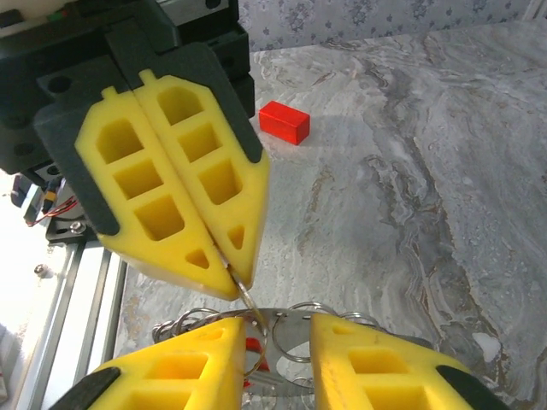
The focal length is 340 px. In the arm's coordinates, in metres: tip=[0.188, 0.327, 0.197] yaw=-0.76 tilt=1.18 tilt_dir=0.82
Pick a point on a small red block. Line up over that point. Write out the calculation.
Small red block: pixel (279, 120)
Going straight down, the gripper lands: below the picture
Error right in the picture ≈ 0.004 m
Error up in the picture ≈ 0.311 m
Picture right, in the arm's axes = (cos(yaw), sin(yaw)) = (cos(-0.76), sin(-0.76)) = (0.725, -0.689)
Picture up, in the arm's axes = (-sin(yaw), cos(yaw)) = (0.689, 0.725)
Move = error right · picture right + error up · picture up = 0.004 · (0.725, -0.689) + 0.311 · (0.689, 0.725) = (0.217, 0.223) m
Goal = tip + move = (0.188, 0.327) + (0.217, 0.223) = (0.405, 0.550) m
Length of the move = √(0.217² + 0.223²) = 0.311 m
Lined up before the move (within 0.02 m)? 0.311 ≥ 0.02, so no
